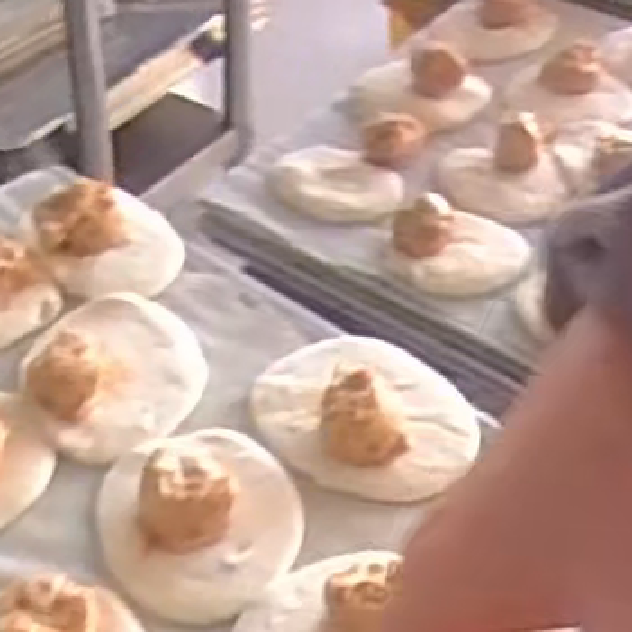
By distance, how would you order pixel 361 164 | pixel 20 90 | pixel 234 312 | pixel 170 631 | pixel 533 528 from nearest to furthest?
pixel 533 528 < pixel 170 631 < pixel 234 312 < pixel 361 164 < pixel 20 90

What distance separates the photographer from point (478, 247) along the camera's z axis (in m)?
0.86

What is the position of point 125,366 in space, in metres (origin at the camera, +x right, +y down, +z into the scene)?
(-0.094, 0.025, 0.646)

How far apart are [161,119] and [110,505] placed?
1.69 m

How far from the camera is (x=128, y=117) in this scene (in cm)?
204.0

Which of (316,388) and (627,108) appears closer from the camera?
(316,388)

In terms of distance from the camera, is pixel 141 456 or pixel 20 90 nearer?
pixel 141 456

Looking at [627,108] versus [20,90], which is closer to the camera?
[627,108]

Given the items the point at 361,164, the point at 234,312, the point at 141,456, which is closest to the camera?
the point at 141,456

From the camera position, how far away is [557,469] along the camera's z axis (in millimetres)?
310

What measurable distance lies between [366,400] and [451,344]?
0.25 m

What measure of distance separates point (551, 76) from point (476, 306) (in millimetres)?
261

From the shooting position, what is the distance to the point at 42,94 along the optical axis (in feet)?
7.24

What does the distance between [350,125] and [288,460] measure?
41.5 centimetres

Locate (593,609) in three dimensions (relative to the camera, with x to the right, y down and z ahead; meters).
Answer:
(0.063, 0.067, 0.307)

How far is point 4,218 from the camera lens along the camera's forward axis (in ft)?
2.46

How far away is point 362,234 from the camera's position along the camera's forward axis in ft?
2.88

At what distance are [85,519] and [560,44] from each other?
63.8 cm

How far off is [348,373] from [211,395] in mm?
79

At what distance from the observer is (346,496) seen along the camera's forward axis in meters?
0.59

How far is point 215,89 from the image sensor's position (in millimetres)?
2216

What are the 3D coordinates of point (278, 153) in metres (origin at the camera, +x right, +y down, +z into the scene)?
(-0.027, -0.115, 0.957)

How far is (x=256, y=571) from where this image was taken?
0.56 metres
